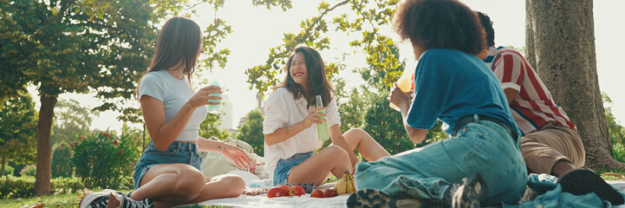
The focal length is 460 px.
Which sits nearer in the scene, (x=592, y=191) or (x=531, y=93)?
(x=592, y=191)

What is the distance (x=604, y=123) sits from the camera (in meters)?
6.27

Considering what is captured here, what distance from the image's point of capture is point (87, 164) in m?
13.4

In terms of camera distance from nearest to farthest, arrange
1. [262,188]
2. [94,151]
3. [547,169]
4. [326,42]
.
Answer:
[547,169]
[262,188]
[326,42]
[94,151]

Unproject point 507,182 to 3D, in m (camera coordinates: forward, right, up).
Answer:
(2.19, 0.92, -0.37)

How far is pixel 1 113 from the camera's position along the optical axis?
24.8 meters

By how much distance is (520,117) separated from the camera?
3.20 m

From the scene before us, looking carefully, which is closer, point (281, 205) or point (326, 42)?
point (281, 205)

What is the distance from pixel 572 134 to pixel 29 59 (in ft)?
57.4

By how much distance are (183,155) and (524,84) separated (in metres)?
2.43

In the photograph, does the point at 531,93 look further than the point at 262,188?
No

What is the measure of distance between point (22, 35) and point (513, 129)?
56.4 ft

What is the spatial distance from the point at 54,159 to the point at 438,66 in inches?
1788

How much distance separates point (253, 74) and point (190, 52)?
5567mm

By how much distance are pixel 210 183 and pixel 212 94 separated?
28.6 inches

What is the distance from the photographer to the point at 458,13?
2.41 m

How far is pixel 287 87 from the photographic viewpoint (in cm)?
458

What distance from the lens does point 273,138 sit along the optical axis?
4.26m

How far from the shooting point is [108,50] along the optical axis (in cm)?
1808

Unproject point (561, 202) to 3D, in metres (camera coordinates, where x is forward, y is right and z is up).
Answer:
(2.22, 1.19, -0.47)

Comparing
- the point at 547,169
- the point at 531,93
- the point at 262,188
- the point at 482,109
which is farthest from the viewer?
the point at 262,188

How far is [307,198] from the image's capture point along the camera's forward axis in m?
3.62

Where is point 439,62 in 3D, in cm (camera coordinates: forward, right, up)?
(227, 63, 20)
